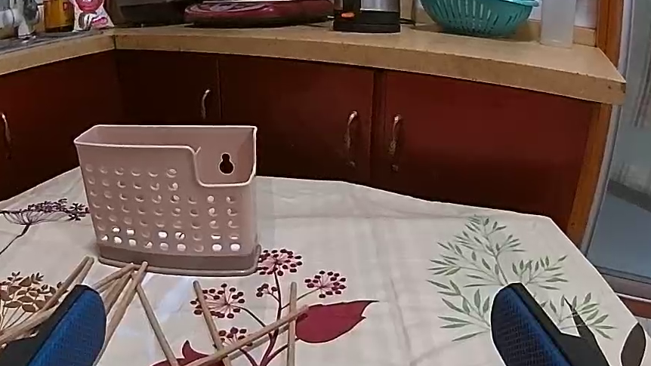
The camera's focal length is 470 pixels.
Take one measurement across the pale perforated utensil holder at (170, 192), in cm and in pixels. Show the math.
Real size ≈ 15.5 cm
Edges: (166, 126), (166, 270)
Size in the image = 270 - 126 = 144 px
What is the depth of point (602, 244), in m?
1.383
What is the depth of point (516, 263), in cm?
48.7
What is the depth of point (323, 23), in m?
1.120
